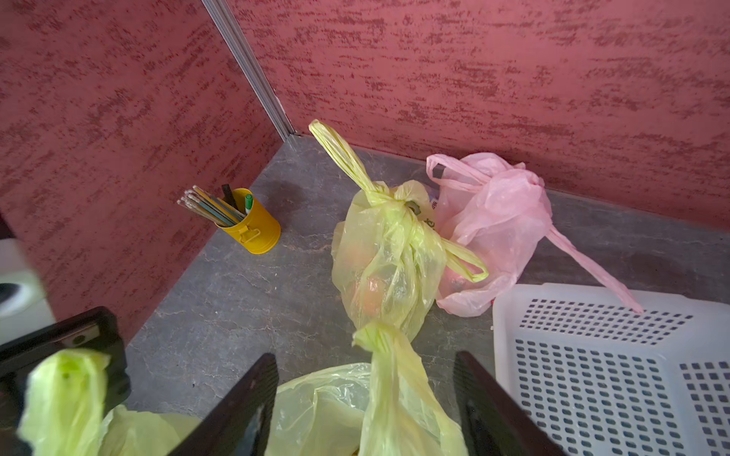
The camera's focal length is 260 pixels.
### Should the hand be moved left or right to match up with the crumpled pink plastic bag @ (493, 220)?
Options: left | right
right

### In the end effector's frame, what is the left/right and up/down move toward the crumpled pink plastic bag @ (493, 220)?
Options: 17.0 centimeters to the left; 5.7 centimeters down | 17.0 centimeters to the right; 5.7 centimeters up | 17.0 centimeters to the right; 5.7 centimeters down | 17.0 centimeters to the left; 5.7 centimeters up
17.0 centimeters to the right; 5.7 centimeters down

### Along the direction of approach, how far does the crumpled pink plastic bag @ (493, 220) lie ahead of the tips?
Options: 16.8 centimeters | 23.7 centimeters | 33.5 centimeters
23.7 centimeters

